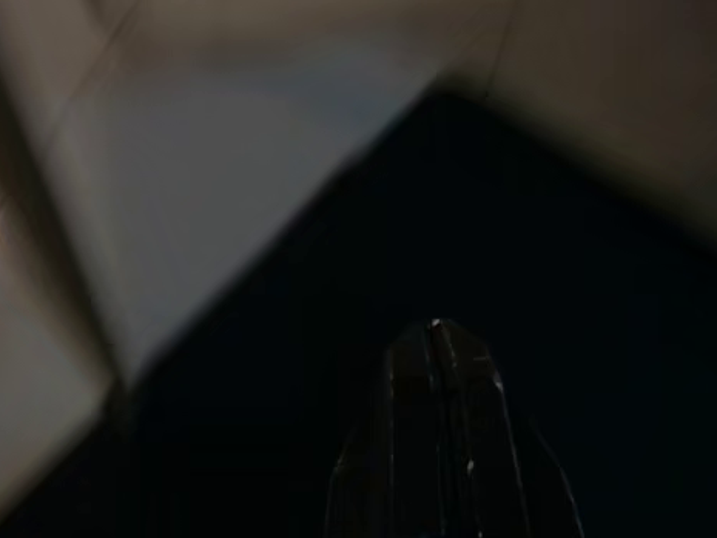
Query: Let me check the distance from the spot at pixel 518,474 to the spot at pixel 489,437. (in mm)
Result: That's roughly 6 mm.
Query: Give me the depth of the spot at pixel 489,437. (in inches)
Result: 3.0 in.
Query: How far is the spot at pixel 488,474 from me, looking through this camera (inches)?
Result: Looks like 2.8 in.
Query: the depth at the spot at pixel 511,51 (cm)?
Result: Roughly 98.5 cm.
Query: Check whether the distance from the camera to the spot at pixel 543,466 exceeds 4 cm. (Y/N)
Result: Y
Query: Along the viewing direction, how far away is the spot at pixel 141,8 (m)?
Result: Depth: 0.977 m.
